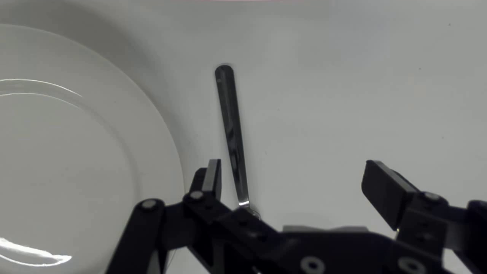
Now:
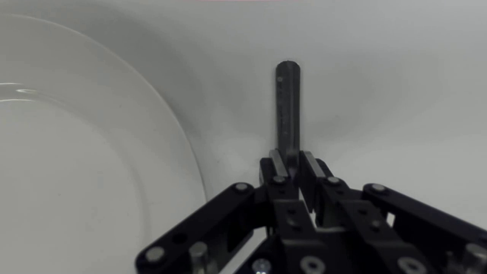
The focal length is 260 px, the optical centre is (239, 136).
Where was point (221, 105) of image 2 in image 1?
[191, 98]
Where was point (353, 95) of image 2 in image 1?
[290, 93]
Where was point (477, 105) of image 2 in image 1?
[375, 102]
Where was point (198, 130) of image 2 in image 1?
[173, 117]
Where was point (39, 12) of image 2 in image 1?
[35, 16]
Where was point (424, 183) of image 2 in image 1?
[336, 156]
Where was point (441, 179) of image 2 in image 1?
[348, 154]
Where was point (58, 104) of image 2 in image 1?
[59, 95]
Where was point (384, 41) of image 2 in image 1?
[314, 53]
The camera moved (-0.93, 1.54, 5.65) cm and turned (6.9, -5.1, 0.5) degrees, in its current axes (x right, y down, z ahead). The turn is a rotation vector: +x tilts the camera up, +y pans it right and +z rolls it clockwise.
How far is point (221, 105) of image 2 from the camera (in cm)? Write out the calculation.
Match in image 1: (191, 98)
Lens distortion: small
Without the rotation = (191, 98) rotated by (-6.9, 5.1, -0.5) degrees = (215, 130)
Shift in y = 130 - 105 = 25 px
Pixels from centre = 130 - 136 = -6 px
Depth = (focal length · move down - pixels from centre · move ahead) / shift = (260 · 1.54 - (-6) · 5.65) / 25 = (400.4 - (-33.9)) / 25 = 434.3 / 25 = 17.4 cm
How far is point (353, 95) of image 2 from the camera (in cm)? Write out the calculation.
Match in image 1: (290, 93)
Lens distortion: small
Without the rotation = (290, 93) rotated by (-6.9, 5.1, -0.5) degrees = (313, 124)
Shift in x = 313 - 353 = -40 px
Pixels from centre = 313 - 239 = 74 px
Depth = (focal length · move right - pixels from centre · move ahead) / shift = (260 · (-0.93) - 74 · 5.65) / (-40) = (-241.8 - 418.1) / (-40) = -659.9 / (-40) = 16.5 cm
